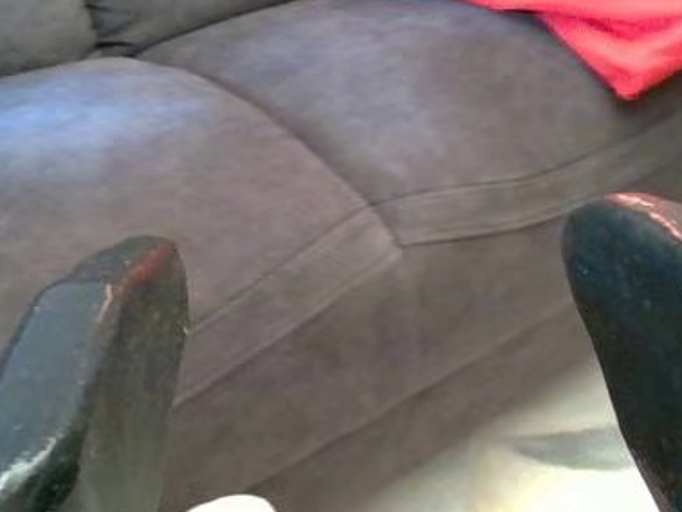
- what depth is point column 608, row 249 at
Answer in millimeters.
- 91 millimeters
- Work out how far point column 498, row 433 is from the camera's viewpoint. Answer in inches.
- 34.4 inches
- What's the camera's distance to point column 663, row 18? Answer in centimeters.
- 64.5 centimeters
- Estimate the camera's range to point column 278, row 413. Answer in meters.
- 0.517 meters
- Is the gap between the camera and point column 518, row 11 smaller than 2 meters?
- yes
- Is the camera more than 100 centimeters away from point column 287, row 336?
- no
